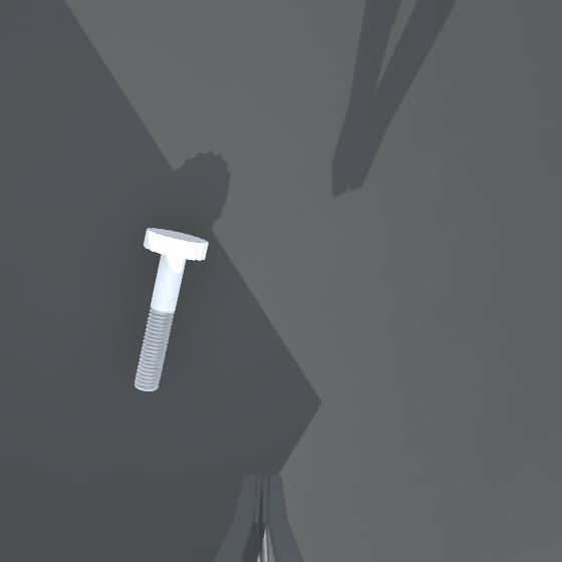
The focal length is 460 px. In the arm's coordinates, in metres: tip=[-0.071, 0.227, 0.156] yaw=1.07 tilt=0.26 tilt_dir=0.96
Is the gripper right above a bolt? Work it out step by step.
Bolt: at (164, 298)
Spot straight below the gripper: (227, 390)
Offset right in the picture ≈ -0.028 m
Offset up in the picture ≈ 0.062 m
Picture right, in the arm's axes = (cos(yaw), sin(yaw)) = (cos(1.07), sin(1.07)) = (0.480, 0.877)
Picture up, in the arm's axes = (-sin(yaw), cos(yaw)) = (-0.877, 0.480)
Move = offset right * picture right + offset up * picture up = -0.028 * (0.480, 0.877) + 0.062 * (-0.877, 0.480) = (-0.068, 0.005) m
Target = tip + move = (-0.071, 0.227) + (-0.068, 0.005) = (-0.139, 0.232) m
Distance to move = sqrt((-0.068)^2 + 0.005^2) = 0.068 m
Lined up (within 0.02 m)? 0.068 >= 0.02, so no
